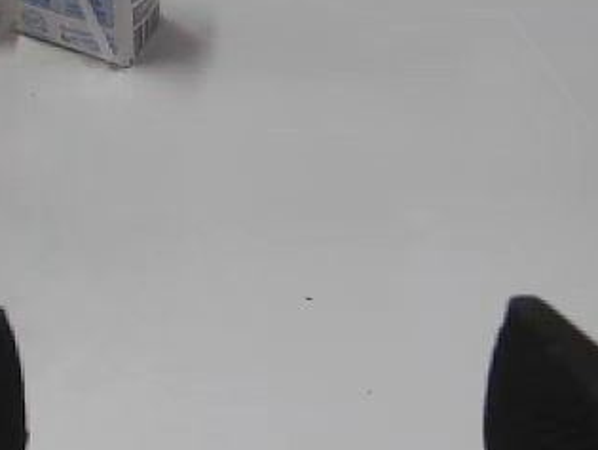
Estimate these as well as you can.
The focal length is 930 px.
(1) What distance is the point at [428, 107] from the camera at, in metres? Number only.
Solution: 0.445
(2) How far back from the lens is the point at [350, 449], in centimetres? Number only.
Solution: 34.1
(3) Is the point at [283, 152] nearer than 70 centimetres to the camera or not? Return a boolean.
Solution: True
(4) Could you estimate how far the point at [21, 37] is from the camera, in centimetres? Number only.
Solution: 45.1
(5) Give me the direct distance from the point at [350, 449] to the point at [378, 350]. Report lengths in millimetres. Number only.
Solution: 42
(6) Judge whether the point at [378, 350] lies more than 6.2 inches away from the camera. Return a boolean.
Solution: True
